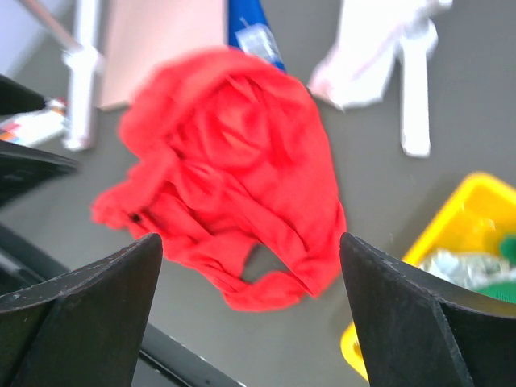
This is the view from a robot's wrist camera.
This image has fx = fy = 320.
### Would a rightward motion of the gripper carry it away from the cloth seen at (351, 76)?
No.

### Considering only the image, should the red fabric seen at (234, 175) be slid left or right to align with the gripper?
Right.

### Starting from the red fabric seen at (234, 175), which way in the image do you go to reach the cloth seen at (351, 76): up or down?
Up.

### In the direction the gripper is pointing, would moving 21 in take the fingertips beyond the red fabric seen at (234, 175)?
Yes.

